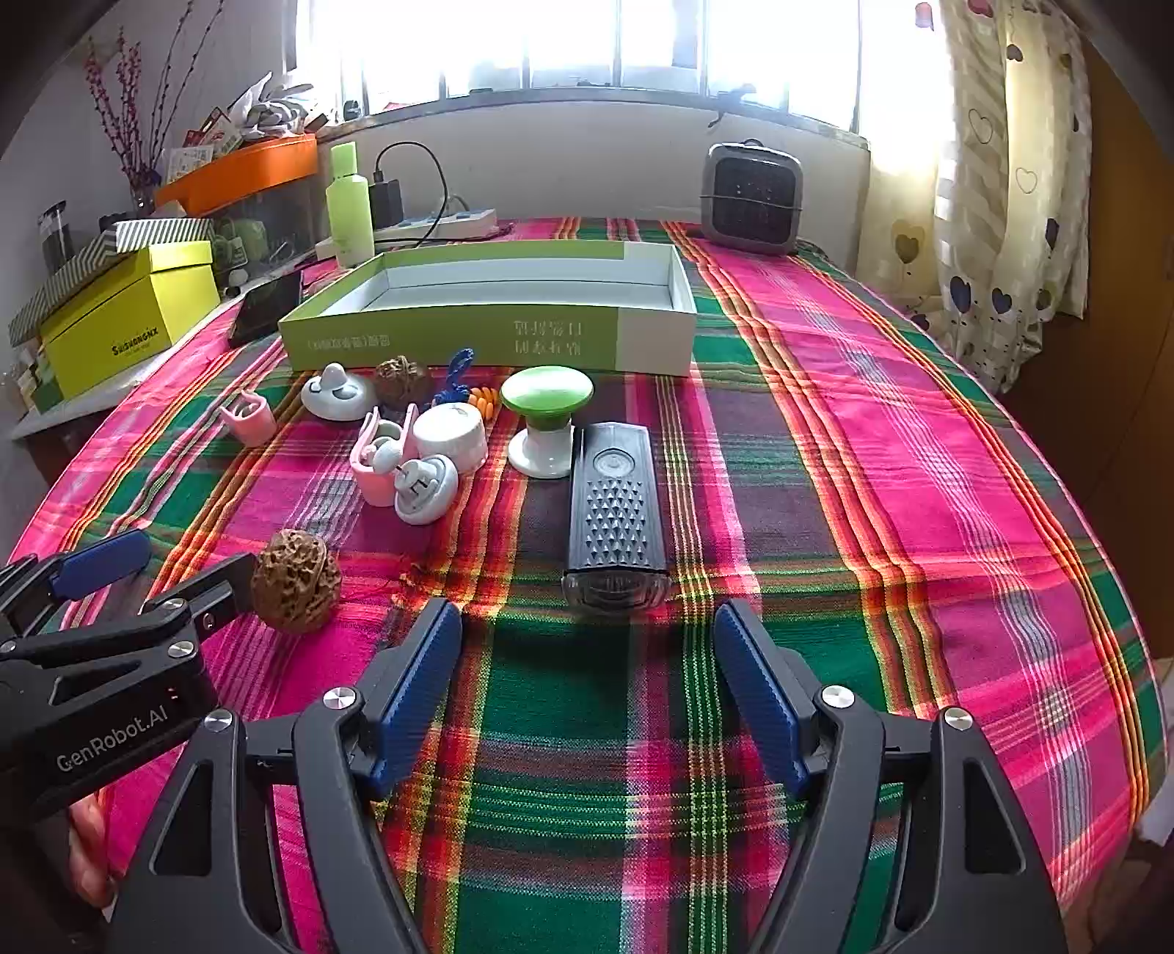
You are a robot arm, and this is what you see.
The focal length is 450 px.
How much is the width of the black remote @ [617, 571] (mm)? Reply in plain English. Edge to edge, the black remote @ [617, 571] spans 25 mm.
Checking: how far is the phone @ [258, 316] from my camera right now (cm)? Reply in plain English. The distance from the camera to the phone @ [258, 316] is 31.1 cm.
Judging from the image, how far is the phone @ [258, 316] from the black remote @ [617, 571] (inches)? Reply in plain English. The phone @ [258, 316] and the black remote @ [617, 571] sit about 16.0 in from each other.
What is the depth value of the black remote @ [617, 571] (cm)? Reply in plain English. The distance from the camera to the black remote @ [617, 571] is 11.1 cm.
